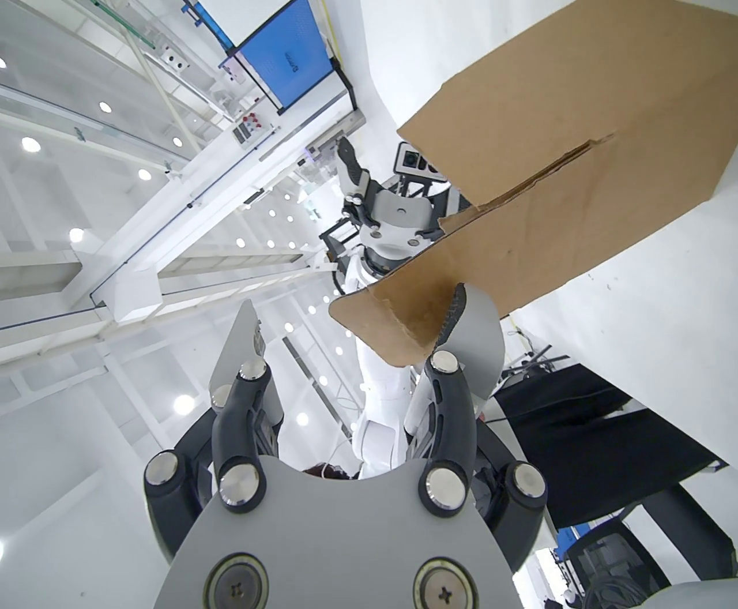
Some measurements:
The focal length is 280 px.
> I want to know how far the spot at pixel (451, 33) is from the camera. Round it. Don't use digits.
twenty-two centimetres
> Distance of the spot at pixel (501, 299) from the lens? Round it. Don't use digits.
fourteen centimetres
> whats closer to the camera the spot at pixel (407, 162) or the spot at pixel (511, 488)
the spot at pixel (511, 488)
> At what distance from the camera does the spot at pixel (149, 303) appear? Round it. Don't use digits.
three hundred nine centimetres
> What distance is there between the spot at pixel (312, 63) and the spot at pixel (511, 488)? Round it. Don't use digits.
three hundred fifty-three centimetres
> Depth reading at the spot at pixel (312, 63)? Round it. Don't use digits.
two hundred sixty-five centimetres
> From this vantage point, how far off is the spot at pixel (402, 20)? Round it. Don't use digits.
twenty-eight centimetres
